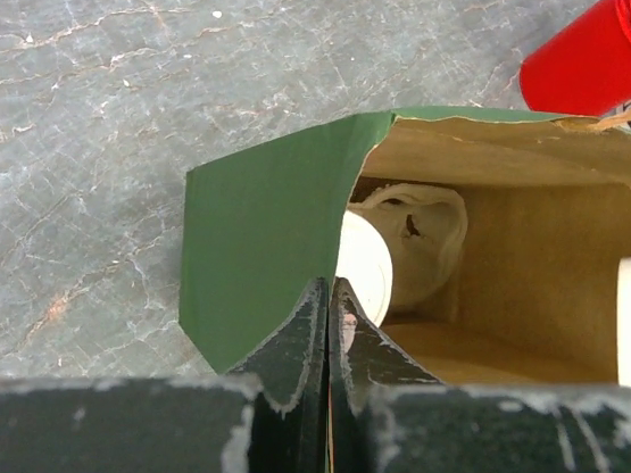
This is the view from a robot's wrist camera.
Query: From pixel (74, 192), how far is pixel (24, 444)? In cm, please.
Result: ~39.3cm
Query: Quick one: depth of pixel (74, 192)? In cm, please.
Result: Depth: 38.4cm.
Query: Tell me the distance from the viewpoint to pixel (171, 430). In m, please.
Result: About 0.032m.
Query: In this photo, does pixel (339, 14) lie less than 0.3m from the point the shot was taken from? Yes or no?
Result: No
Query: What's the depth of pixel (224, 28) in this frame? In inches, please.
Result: Close to 18.0in.
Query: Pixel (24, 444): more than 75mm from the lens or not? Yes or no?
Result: No
